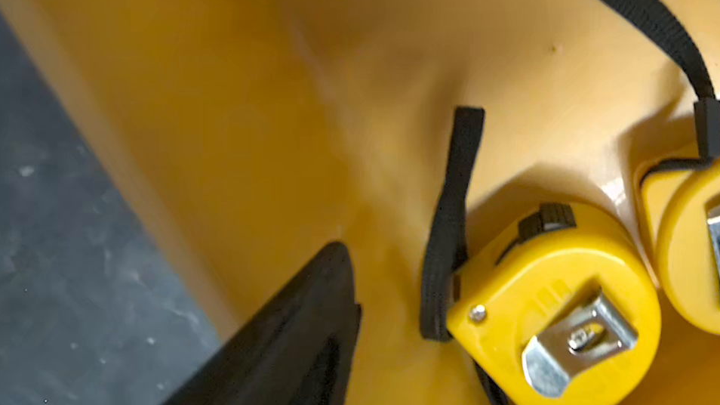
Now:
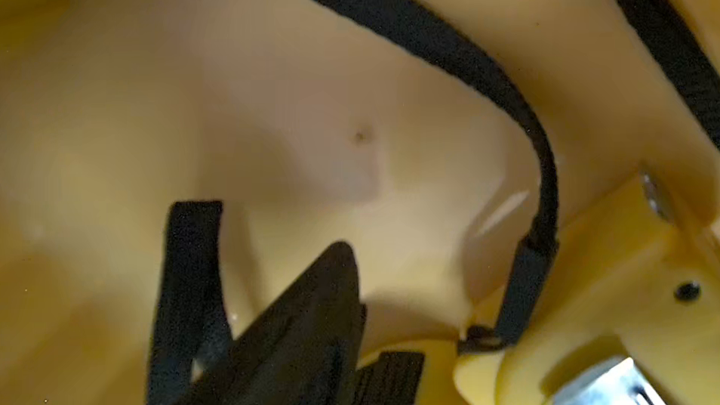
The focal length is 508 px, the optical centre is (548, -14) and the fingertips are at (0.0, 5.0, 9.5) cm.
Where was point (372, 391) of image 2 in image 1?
[547, 217]
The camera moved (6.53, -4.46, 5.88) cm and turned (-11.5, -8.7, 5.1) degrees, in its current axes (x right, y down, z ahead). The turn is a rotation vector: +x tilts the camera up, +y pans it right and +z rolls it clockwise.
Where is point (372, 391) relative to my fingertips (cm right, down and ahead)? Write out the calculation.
In image 1: (547, 217)
Lens distortion: small
With the camera's turn undone = (547, 217) rotated by (11.5, 8.7, -5.1) degrees = (638, 101)
Disparity in y = 101 - 391 = -290 px
Pixels from centre = 101 - (-14) = 115 px
Depth = (focal length * move down - pixels from centre * move ahead) / disparity = (508 * (-4.46) - 115 * 5.88) / (-290) = (-2265.68 - 676.2) / (-290) = -2941.88 / (-290) = 10.1 cm
Right of the camera: about -3.6 cm
Down from the camera: about 7.5 cm
Offset = (right, down, depth) - fingertips = (-3.6, 7.5, 10.1) - (0.0, 5.0, 9.5) = (-3.6, 2.5, 0.6) cm
Between the fingers? no
